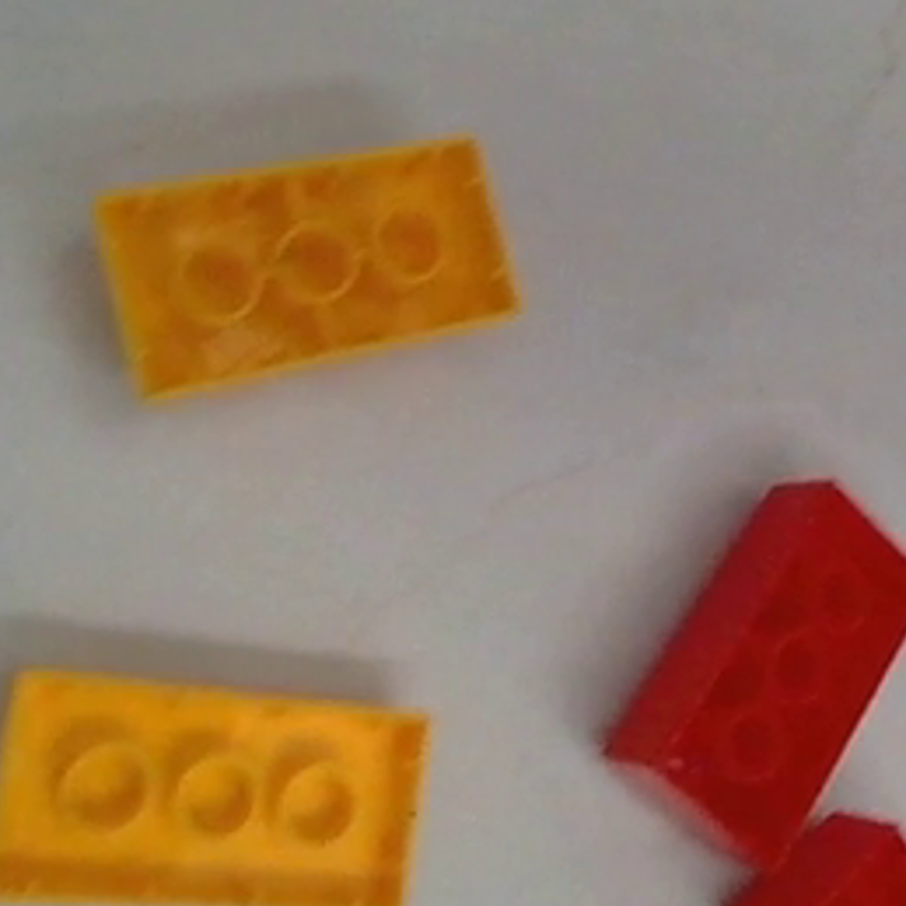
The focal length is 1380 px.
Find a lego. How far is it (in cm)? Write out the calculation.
Pixel: (767, 662)
Edge pixels: (685, 806), (871, 522)
Span in pixels = √((871 − 685)² + (806 − 522)²) = 339 px
Actual span ≈ 6.3 cm
Distance from the camera = focal length × actual span / span in pixels = 1380 × 6.3 / 339 = 25.6 cm
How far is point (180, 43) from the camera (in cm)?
23.1
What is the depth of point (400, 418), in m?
0.240
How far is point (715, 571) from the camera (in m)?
0.265
